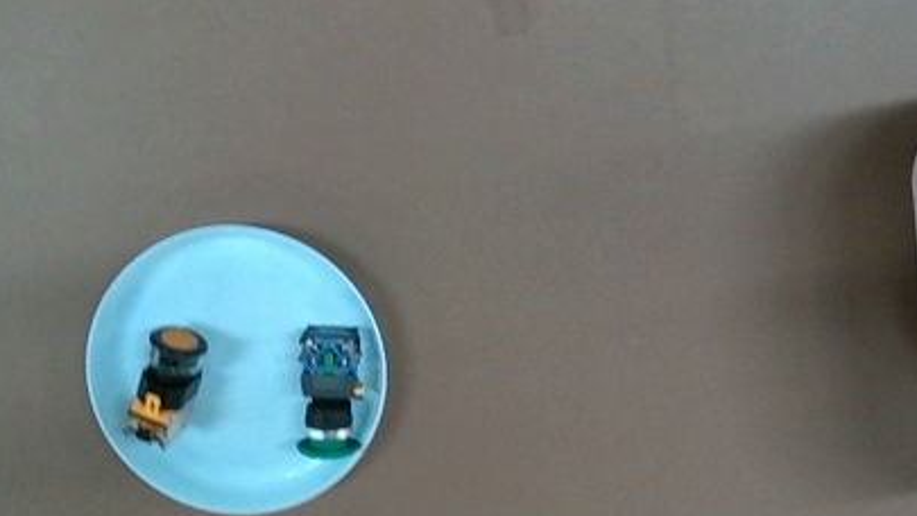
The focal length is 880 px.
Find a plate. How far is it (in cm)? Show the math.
Pixel: (247, 286)
Edge pixels: (87, 370), (386, 370)
Size in pixels = 386 − 87 = 299 px
Actual size ≈ 18.4 cm
Distance from the camera = focal length × actual size / size in pixels = 880 × 18.4 / 299 = 54.2 cm
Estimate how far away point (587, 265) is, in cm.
54.5
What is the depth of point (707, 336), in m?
0.553
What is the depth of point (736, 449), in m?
0.566
